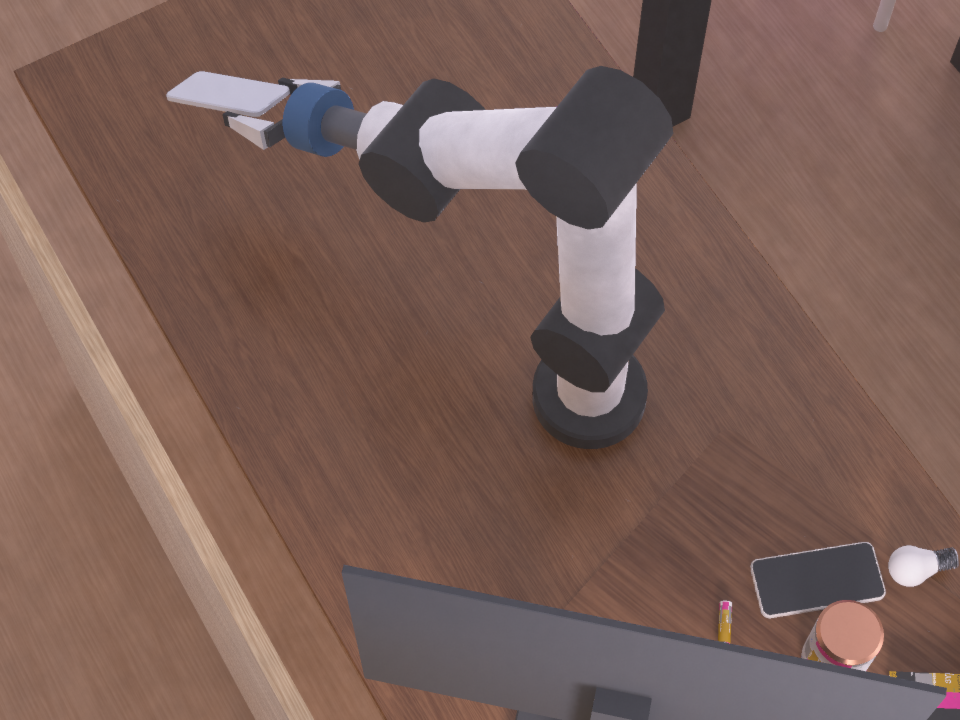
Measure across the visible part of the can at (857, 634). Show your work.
Actual size: about 7.5 cm
Edges: (814, 626), (882, 640)
Size in pixels = sqrt((882 - 814)^2 + (640 - 626)^2) = 69 px
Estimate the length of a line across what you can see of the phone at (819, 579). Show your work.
Actual size: about 14.8 cm
Edges: (755, 590), (879, 569)
Size in pixels = sqrt((879 - 755)^2 + (590 - 569)^2) = 126 px
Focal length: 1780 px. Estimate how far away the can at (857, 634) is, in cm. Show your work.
Distance = focal length * actual size / size in pixels = 1780 * 7.5 / 69 = 193.5 cm
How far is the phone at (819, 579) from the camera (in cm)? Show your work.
Distance = focal length * actual size / size in pixels = 1780 * 14.8 / 126 = 209.1 cm
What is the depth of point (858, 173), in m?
3.404
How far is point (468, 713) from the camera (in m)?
2.022
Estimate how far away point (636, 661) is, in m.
1.653
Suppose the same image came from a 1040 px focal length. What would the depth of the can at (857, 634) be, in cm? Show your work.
Distance = focal length * actual size / size in pixels = 1040 * 7.5 / 69 = 113.0 cm
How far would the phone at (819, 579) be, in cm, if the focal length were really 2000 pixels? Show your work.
Distance = focal length * actual size / size in pixels = 2000 * 14.8 / 126 = 234.9 cm
